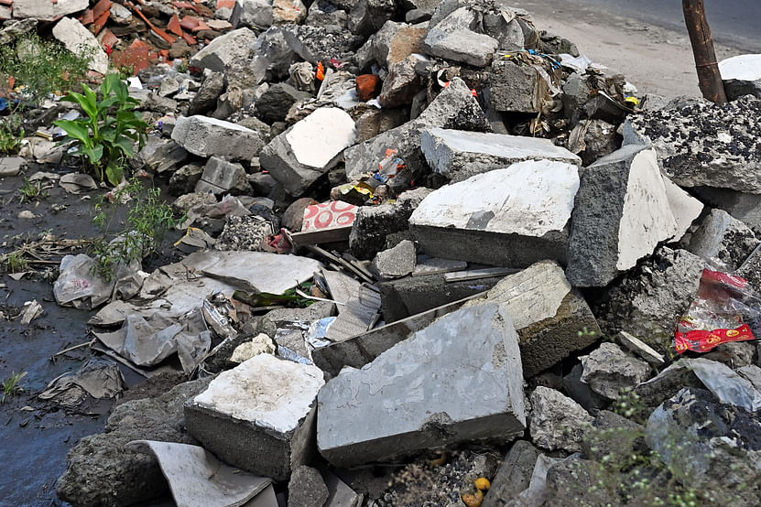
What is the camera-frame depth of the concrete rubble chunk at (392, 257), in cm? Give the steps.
Opposite edges: (373, 260), (416, 260)
Physical size across the line of sight ≈ 18.0 cm
Size in the image = 416 − 373 = 43 px
Focal length ≈ 820 px
Depth = focal length × physical size / size in the image = 820 × 18.0 / 43 = 343.3 cm
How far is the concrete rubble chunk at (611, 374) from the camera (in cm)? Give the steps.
Opposite edges: (594, 392), (643, 360)
Physical size across the line of sight ≈ 19.9 cm
Size in the image = √((643 − 594)² + (392 − 360)²) = 59 px
Depth = focal length × physical size / size in the image = 820 × 19.9 / 59 = 276.6 cm
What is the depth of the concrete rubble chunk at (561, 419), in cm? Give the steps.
Opposite edges: (550, 387), (550, 451)
Physical size across the line of sight ≈ 20.3 cm
Size in the image = 451 − 387 = 64 px
Depth = focal length × physical size / size in the image = 820 × 20.3 / 64 = 260.1 cm
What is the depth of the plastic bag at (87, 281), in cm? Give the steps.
Opposite edges: (53, 283), (113, 283)
Physical size across the line of sight ≈ 30.2 cm
Size in the image = 113 − 53 = 60 px
Depth = focal length × physical size / size in the image = 820 × 30.2 / 60 = 412.7 cm
